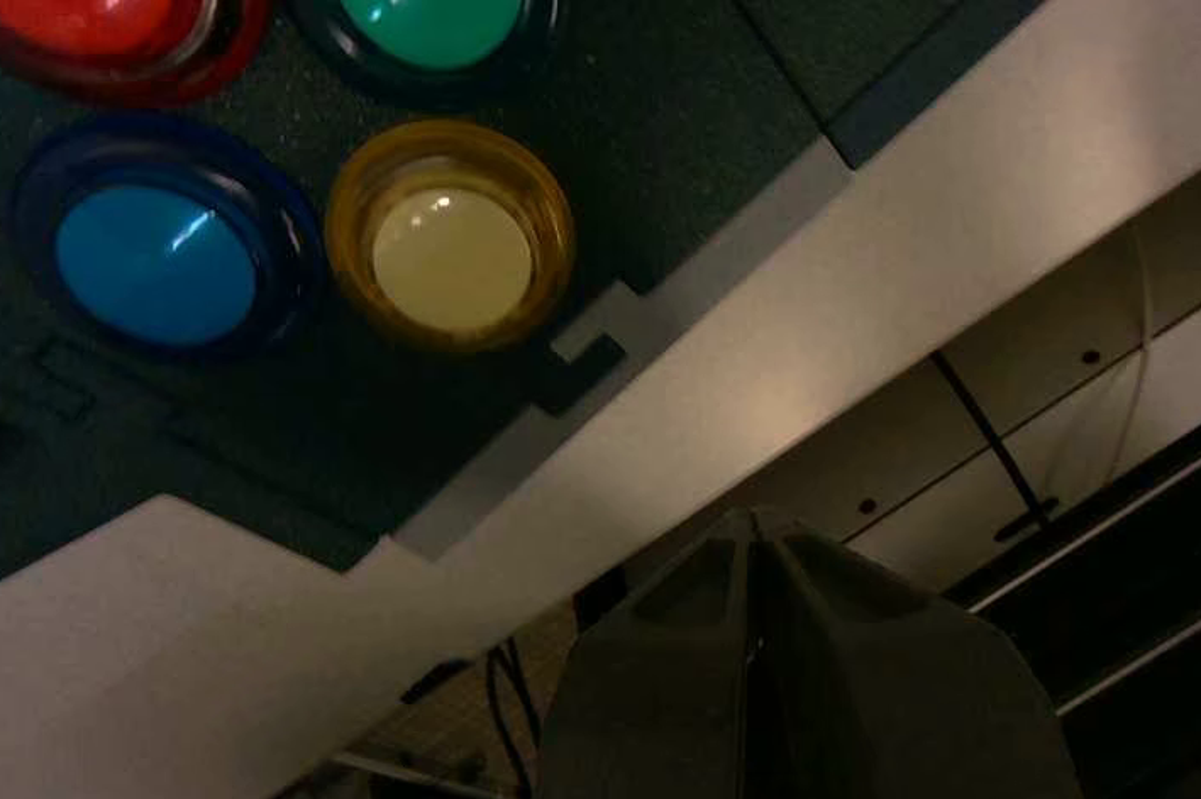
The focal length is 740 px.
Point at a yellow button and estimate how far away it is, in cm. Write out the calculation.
Pixel: (449, 246)
Endpoints: (376, 234), (529, 285)
Span in pixels = √((529 − 376)² + (285 − 234)²) = 161 px
True span ≈ 1.9 cm
Depth = focal length × true span ÷ span in pixels = 740 × 1.9 ÷ 161 = 8.7 cm
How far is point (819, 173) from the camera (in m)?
0.110
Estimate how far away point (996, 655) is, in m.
0.078
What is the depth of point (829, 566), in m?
0.106
